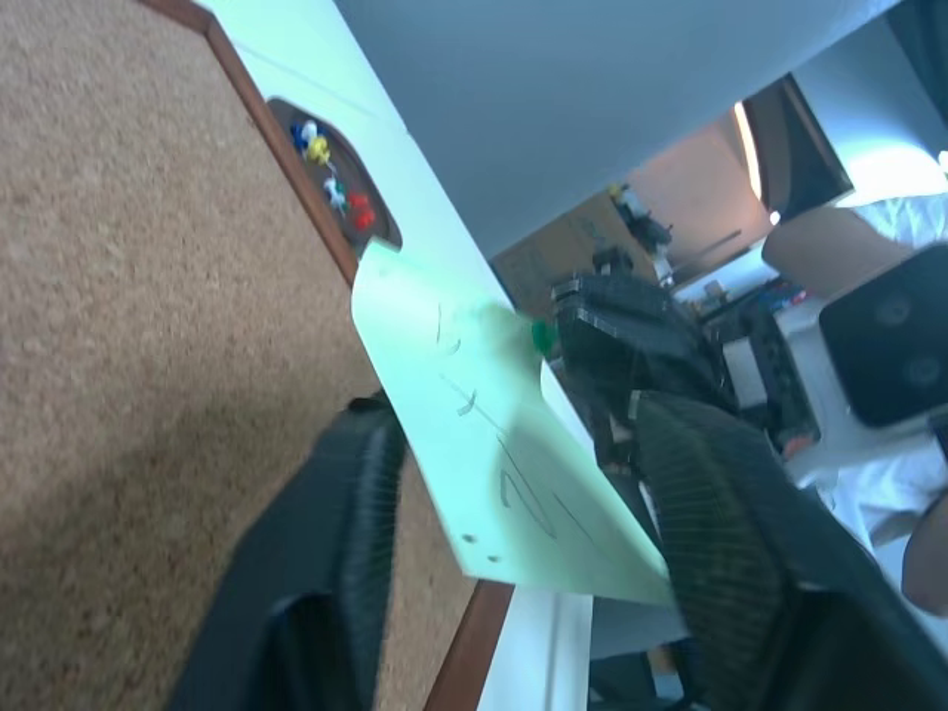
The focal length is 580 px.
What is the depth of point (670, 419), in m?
0.09
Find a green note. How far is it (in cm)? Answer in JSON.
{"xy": [531, 514], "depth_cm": 10.2}
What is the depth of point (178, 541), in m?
0.12
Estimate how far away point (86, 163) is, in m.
0.15
